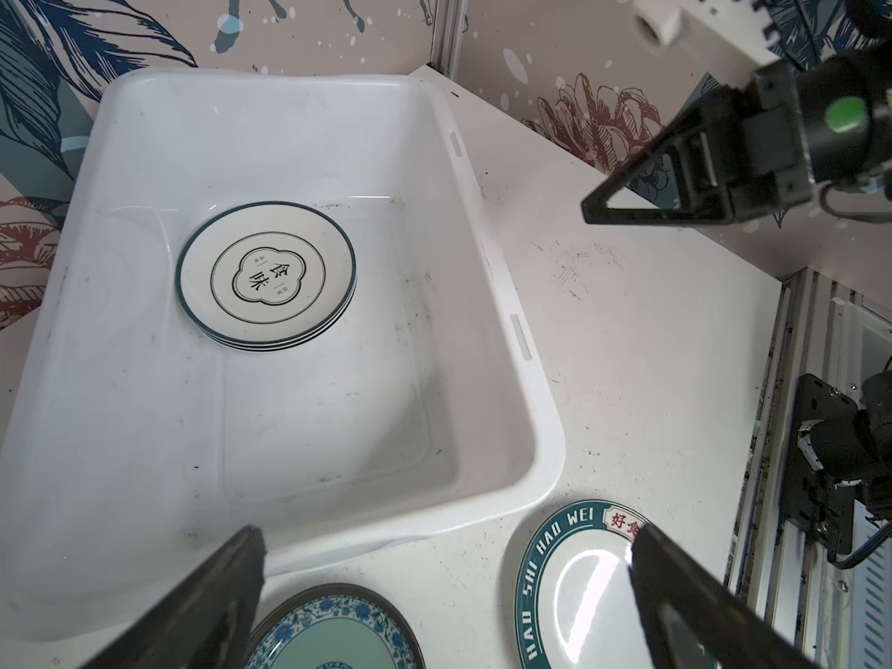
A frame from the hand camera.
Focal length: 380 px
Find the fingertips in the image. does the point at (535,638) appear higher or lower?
lower
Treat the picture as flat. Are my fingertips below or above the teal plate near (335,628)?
above
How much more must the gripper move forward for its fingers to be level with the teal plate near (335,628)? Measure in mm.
107 mm
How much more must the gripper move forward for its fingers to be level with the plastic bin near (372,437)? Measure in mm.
228 mm
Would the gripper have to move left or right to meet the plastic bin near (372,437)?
left
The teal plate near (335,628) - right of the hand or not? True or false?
false
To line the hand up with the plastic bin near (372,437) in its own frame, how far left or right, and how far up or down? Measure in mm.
left by 69 mm; down by 172 mm
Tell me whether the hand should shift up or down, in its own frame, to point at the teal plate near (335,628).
down
